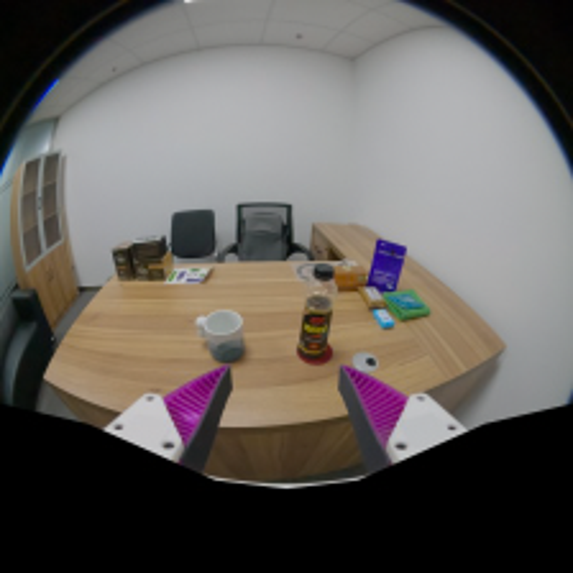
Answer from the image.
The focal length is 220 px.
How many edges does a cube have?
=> A cube has 12 edges.
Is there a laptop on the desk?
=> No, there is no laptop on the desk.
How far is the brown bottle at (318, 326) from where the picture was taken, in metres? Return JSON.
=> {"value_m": 0.470}
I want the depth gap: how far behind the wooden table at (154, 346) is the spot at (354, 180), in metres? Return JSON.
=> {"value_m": 1.355}
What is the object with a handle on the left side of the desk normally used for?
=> Drinking hot beverages
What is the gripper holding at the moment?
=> The gripper is not holding anything.
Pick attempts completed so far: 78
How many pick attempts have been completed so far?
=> So far, 78 pick attempts have been completed.
